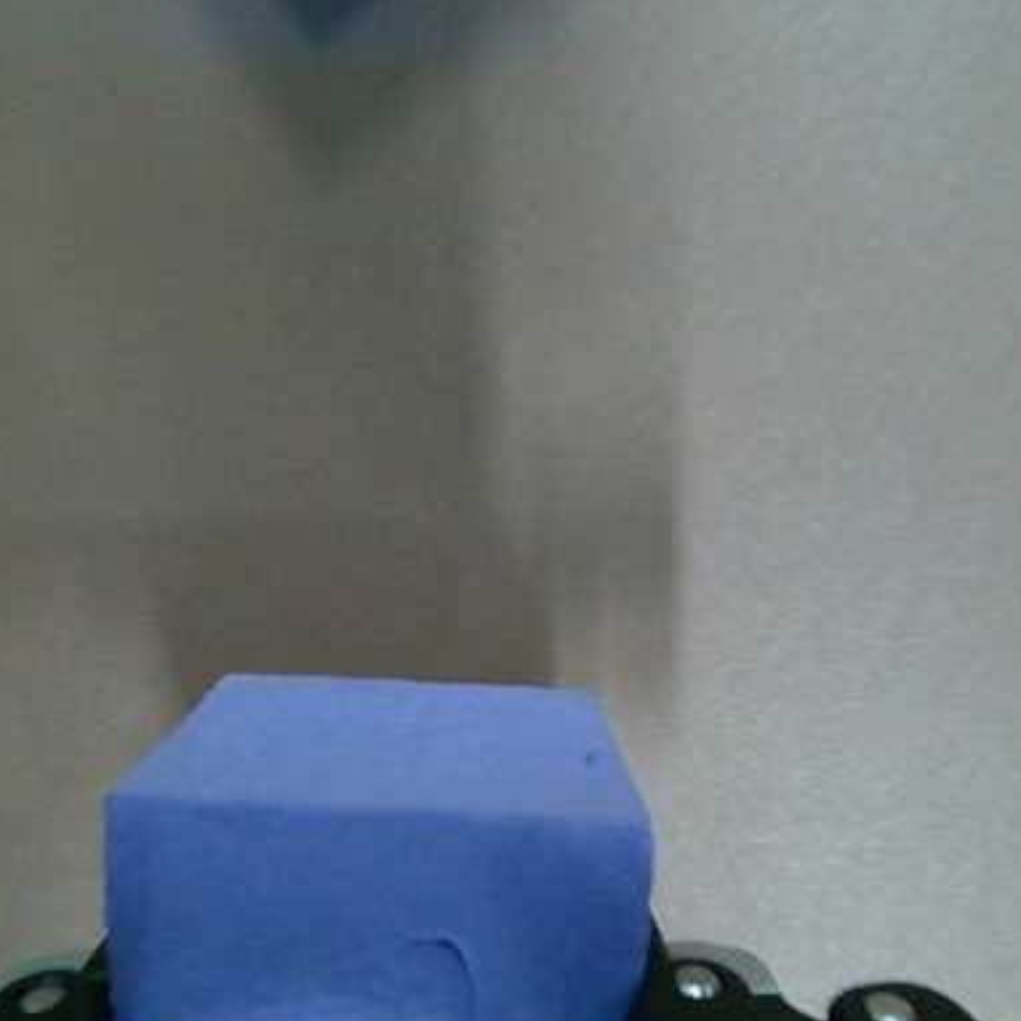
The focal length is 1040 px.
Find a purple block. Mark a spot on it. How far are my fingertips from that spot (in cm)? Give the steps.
Where the fingertips would meet: pixel (397, 881), depth ≈ 16.4 cm
Purple block: pixel (379, 886), depth ≈ 10.5 cm
Forward = object depth - fingertip depth = 10.5 - 16.4 = -5.9 cm
Right of the fingertips ≈ 0.2 cm
Down from the fingertips ≈ -2.1 cm
Distance = √(forward² + right² + down²) = √((-5.9)² + 0.2² + (-2.1)²) = 6.3 cm
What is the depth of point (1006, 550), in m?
0.178
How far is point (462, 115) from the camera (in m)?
0.182
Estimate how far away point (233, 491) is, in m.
0.192
